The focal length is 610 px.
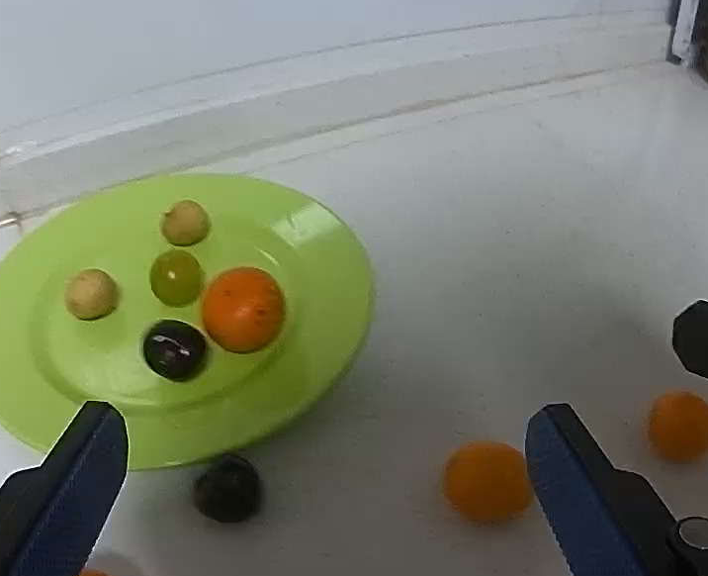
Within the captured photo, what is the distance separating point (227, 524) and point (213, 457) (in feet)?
0.092

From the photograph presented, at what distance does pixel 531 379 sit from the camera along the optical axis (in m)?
0.287

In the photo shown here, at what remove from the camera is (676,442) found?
236mm

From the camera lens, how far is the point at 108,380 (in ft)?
0.909

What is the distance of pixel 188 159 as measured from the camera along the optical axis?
16.85 inches

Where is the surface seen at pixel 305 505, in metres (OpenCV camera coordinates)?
(-0.019, 0.089, 0.238)

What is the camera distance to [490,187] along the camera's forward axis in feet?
1.355

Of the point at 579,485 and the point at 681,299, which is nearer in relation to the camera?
the point at 579,485

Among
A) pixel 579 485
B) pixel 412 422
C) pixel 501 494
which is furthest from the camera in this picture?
pixel 412 422

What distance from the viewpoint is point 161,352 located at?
0.262 metres

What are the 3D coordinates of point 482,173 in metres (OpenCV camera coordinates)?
(0.093, -0.082, 0.428)

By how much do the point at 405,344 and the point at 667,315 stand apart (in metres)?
0.157

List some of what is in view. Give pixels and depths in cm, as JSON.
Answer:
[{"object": "green plate", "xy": [324, 271], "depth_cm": 32.4}, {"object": "dark plum", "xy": [227, 486], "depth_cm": 21.9}, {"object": "green fruit", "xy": [176, 276], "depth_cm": 30.9}]

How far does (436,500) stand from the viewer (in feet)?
0.786

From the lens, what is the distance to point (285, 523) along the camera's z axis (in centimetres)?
23.2

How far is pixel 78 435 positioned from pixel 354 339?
192 mm

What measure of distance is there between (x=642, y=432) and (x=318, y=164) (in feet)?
0.933

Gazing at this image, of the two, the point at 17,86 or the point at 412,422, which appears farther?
the point at 17,86
